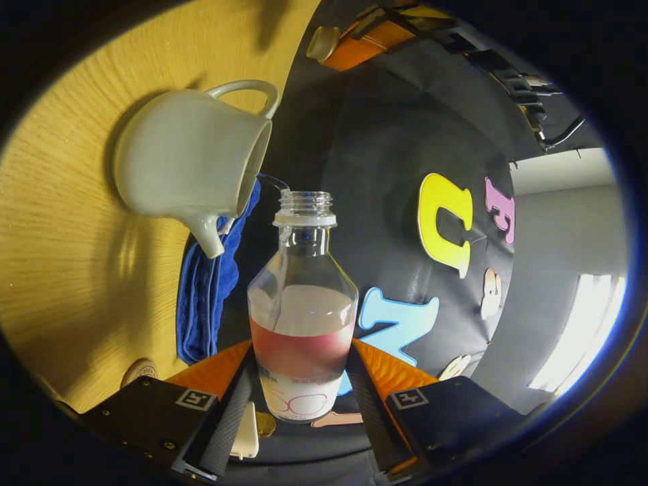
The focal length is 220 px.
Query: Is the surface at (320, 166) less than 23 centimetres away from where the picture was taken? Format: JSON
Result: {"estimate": false}
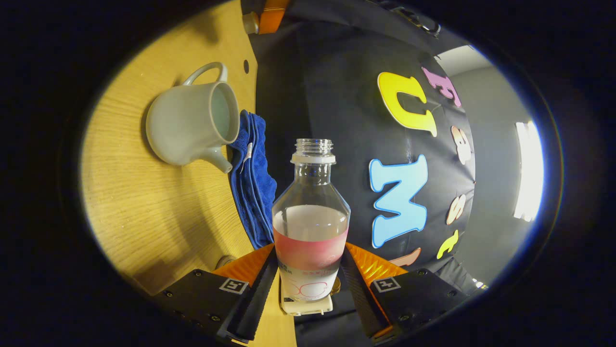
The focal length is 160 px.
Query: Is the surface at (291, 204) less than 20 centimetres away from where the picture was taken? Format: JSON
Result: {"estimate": true}
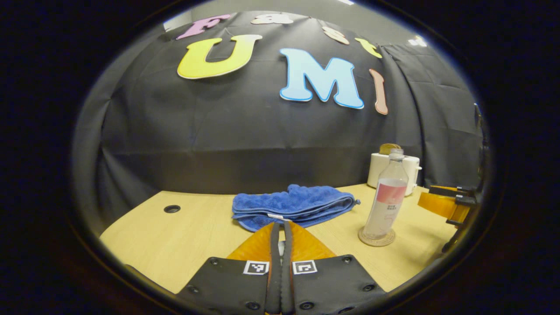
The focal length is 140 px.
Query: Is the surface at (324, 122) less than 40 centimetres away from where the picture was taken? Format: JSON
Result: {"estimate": false}
